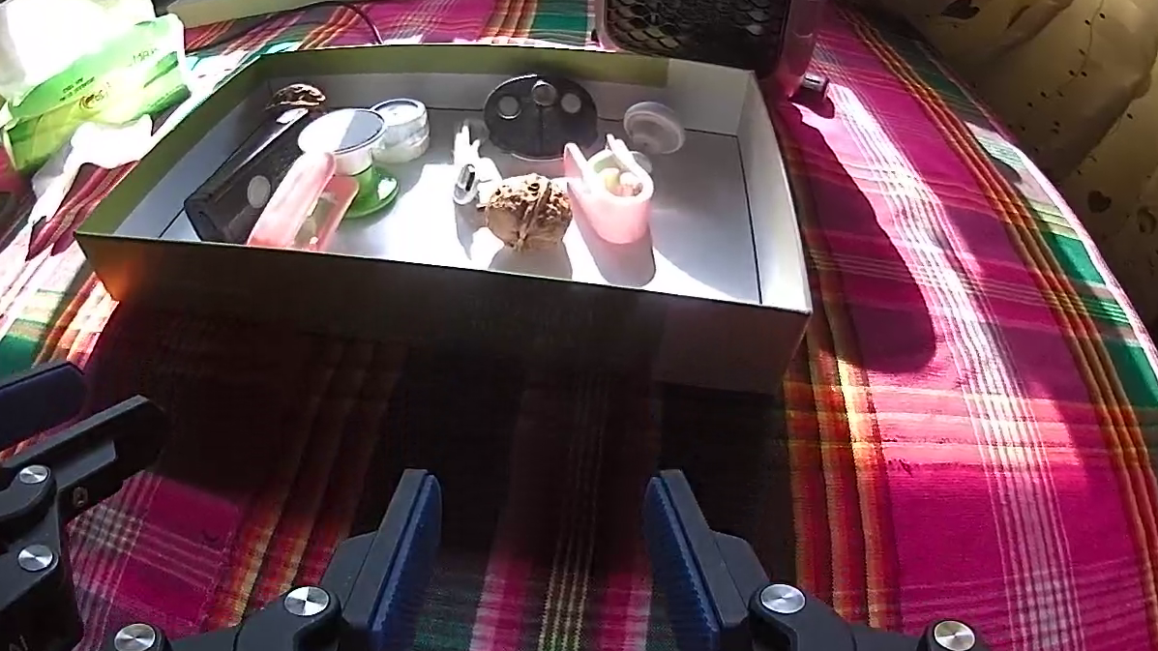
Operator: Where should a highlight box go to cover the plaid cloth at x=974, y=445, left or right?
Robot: right
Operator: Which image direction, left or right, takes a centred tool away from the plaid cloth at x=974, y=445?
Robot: left
